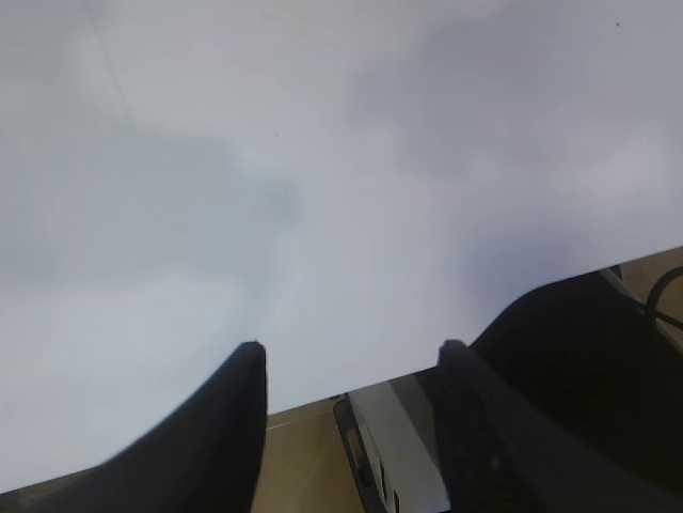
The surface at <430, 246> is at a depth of 24.9 cm.
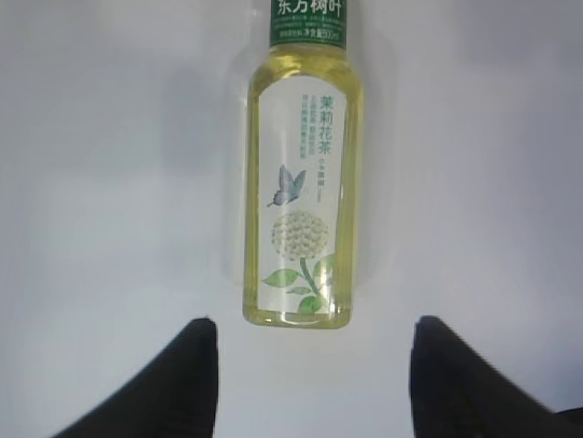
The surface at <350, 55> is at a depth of 31.3 cm.
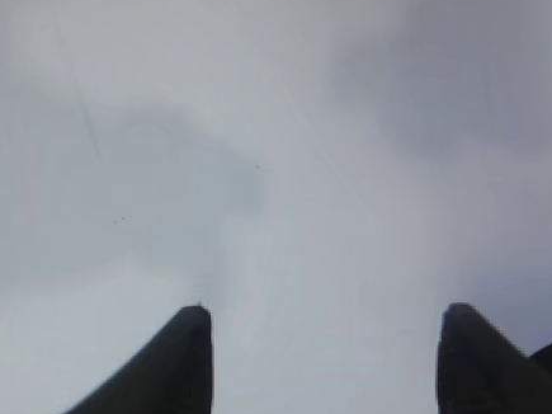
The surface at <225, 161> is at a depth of 24.5 cm.
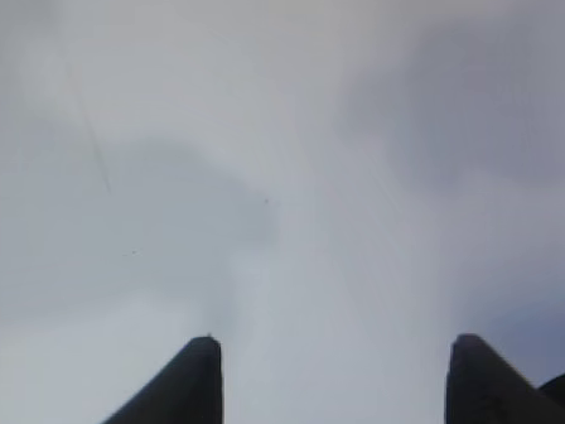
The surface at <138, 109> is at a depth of 24.3 cm.
